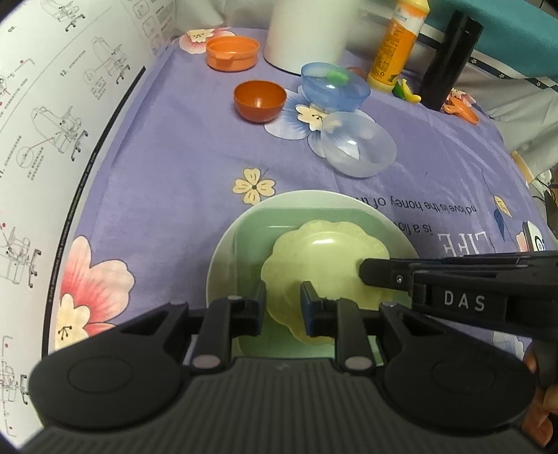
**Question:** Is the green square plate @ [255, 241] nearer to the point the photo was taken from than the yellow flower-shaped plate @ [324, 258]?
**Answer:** no

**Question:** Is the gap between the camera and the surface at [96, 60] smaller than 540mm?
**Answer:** yes

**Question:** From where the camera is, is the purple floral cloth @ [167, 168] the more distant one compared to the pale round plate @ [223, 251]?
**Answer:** yes

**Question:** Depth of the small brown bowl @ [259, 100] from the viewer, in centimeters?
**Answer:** 30.9cm, roughly.

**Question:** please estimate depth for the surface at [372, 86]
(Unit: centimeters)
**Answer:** 41.6cm.

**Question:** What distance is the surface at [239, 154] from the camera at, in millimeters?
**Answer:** I'd estimate 274mm.

